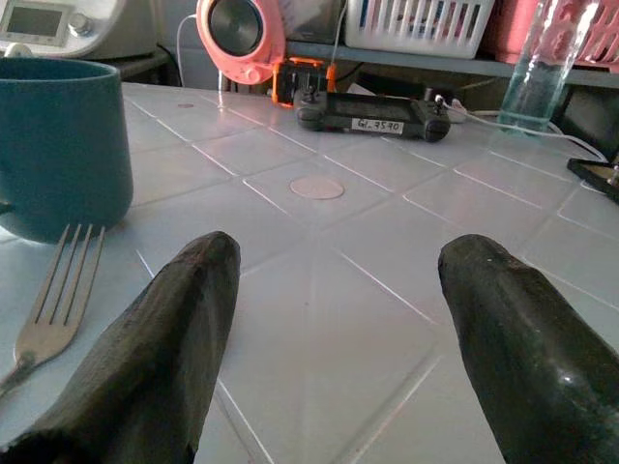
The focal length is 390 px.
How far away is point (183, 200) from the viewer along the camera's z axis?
0.898 feet

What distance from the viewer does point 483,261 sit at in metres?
0.081

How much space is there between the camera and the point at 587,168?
407mm

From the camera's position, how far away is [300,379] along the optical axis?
146mm

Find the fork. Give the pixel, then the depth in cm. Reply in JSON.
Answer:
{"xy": [54, 291], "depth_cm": 17.4}

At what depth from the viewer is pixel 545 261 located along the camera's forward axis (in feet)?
0.804

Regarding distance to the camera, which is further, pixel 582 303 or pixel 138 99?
pixel 138 99

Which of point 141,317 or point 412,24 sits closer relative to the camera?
point 141,317

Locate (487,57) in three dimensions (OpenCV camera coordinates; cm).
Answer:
(28.6, -26.5, 60.7)

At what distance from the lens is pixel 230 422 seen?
12.8cm

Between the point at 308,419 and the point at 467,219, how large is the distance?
0.208 meters

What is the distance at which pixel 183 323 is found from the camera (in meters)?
0.063

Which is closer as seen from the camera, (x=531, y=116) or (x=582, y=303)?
(x=582, y=303)

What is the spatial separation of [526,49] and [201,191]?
47.4 cm

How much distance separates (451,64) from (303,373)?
58.0 centimetres

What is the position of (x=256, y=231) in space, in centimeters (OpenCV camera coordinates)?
(-3.1, 0.3, 24.3)

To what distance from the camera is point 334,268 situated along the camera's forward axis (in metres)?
0.214

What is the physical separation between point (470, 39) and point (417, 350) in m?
0.560
